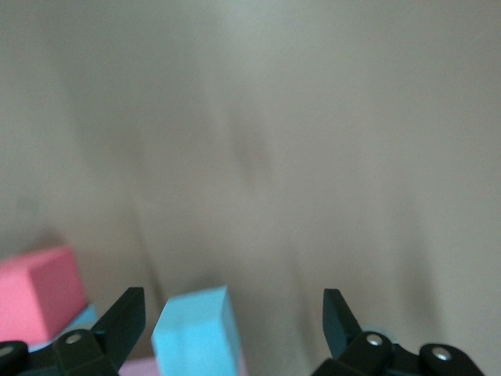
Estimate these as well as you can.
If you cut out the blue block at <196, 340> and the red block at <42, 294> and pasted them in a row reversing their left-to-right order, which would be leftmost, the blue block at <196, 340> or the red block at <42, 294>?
the blue block

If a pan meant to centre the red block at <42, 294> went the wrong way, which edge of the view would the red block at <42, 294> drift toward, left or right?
left

